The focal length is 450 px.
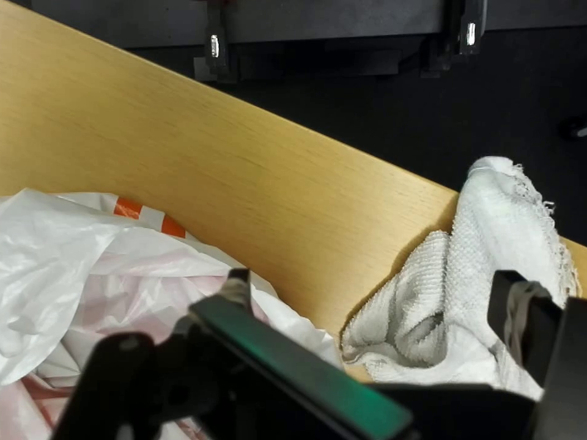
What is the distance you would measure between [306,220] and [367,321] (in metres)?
0.122

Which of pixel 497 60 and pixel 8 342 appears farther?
pixel 497 60

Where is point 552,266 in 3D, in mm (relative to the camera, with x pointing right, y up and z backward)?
(254, -45, -443)

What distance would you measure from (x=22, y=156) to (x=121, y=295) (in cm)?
16.4

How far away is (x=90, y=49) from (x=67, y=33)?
0.024m

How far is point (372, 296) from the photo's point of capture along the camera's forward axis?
460mm

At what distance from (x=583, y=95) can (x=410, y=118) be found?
46.7 cm

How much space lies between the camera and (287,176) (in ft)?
1.422

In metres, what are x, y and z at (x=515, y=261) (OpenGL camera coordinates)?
(0.217, -0.040, -0.442)

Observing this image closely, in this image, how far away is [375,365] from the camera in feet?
1.542

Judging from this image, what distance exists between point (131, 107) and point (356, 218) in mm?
238

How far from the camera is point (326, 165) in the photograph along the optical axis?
43.1 cm

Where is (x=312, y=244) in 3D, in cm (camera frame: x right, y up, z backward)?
(1.9, -2.5, -44.8)

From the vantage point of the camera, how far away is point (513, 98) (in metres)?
1.238

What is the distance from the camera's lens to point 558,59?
3.988 ft

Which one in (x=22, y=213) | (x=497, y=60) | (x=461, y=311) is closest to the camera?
(x=22, y=213)

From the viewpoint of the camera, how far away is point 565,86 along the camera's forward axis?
48.45 inches

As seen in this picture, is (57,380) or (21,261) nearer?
(21,261)

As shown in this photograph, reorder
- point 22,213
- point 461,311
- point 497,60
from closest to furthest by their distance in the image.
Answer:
point 22,213
point 461,311
point 497,60

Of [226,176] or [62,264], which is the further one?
[226,176]

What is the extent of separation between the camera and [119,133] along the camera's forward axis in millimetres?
424

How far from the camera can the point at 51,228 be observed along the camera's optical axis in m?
0.340

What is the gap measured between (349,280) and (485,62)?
101.6cm
